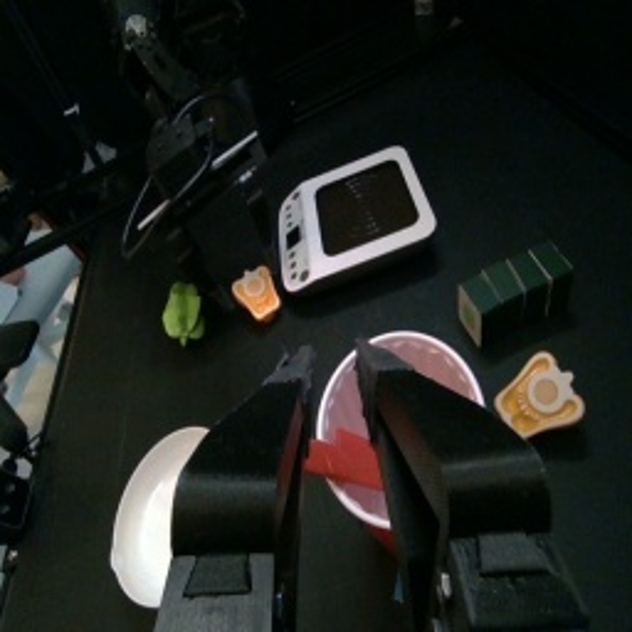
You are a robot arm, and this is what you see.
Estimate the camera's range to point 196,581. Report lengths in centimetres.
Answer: ~6.8 centimetres
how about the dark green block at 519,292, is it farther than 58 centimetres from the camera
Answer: no
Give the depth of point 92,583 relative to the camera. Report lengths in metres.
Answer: ~0.363 metres
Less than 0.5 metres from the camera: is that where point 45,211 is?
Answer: no
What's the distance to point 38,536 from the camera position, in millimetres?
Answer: ~410 millimetres
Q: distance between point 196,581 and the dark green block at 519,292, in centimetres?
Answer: ~34.3 centimetres
